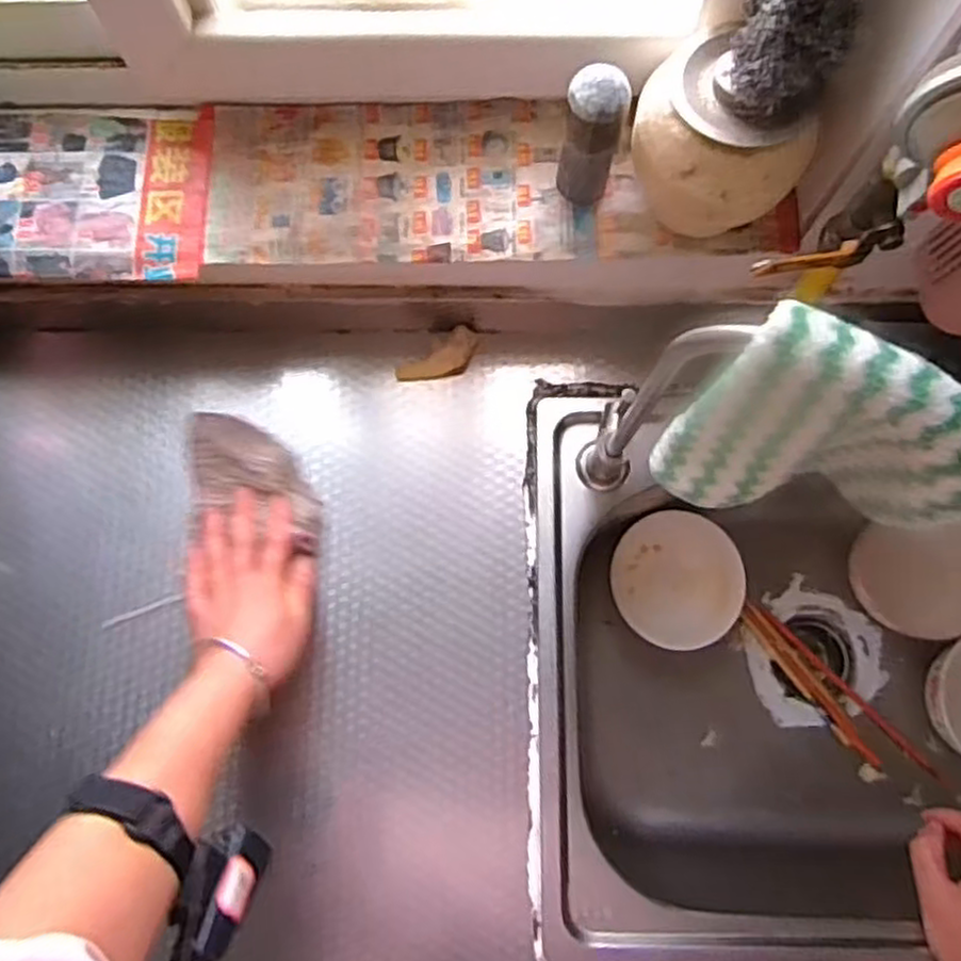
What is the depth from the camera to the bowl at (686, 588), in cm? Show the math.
Edge pixels: (677, 509), (677, 651)
Actual span across the view ≈ 13.7 cm
Span in the image = 651 − 509 = 142 px
Focal length ≈ 770 px
Depth = focal length × actual span / span in the image = 770 × 13.7 / 142 = 74.3 cm
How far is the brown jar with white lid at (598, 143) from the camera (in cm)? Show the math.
Edge pixels: (604, 62), (583, 208)
Actual span across the view ≈ 9.3 cm
Span in the image = √((604 − 583)² + (208 − 62)²) = 148 px
Depth = focal length × actual span / span in the image = 770 × 9.3 / 148 = 48.4 cm
